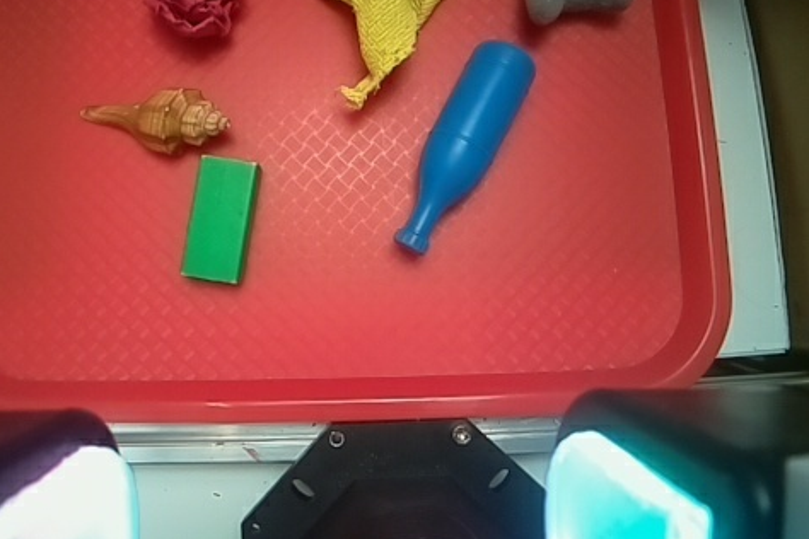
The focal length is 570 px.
In a 1x2 grid whose cells are indexed by decreasing x, which cell contains the seashell, column 1 or column 0?
column 1
Which edge should a side-to-side scan start from, right or left, if the blue bottle seen at (x=466, y=144) is meant to come after the green block seen at (x=222, y=219)?
left
If the seashell tows the blue bottle seen at (x=466, y=144) behind it, which way is the pair heading in the image, right or left?
left
